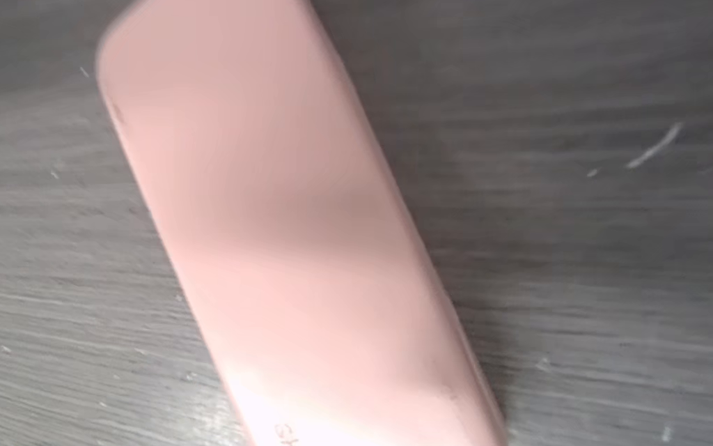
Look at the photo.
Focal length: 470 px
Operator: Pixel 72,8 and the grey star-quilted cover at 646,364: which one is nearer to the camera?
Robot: Can't see any grey star-quilted cover.
